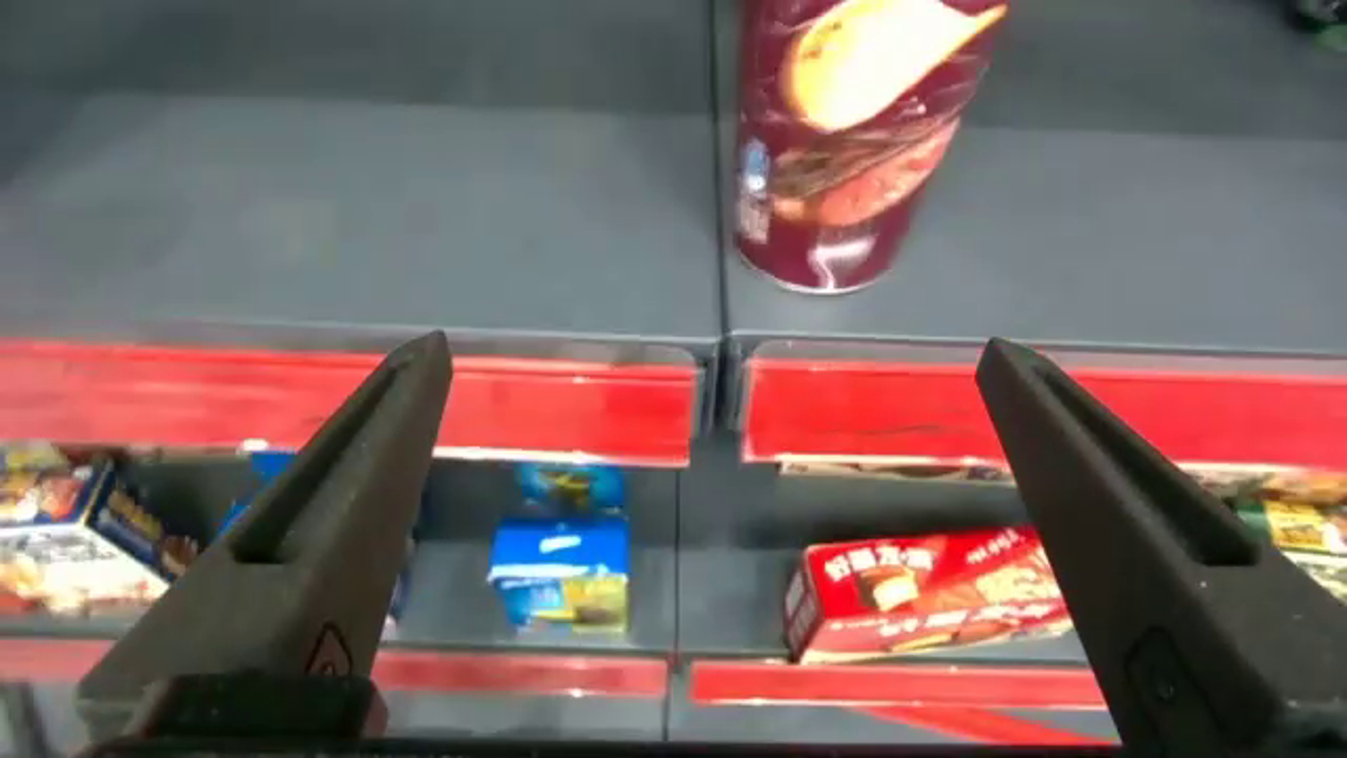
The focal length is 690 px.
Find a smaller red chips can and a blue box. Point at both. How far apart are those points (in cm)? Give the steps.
Smaller red chips can: pixel (895, 596), depth: about 49.4 cm
Blue box: pixel (558, 556), depth: about 48.9 cm
Difference in the image plane: about 24.4 cm
Depth difference = 49.4 - 48.9 = 0.5 cm
Total distance = sqrt(difference in the image plane^2 + depth difference^2) = sqrt(24.4^2 + 0.5^2) = 24.4 cm
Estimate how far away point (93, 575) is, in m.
0.53
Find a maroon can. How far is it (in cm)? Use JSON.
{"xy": [863, 70], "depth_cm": 19.5}
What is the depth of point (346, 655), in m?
0.08
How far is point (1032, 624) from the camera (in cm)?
54.2
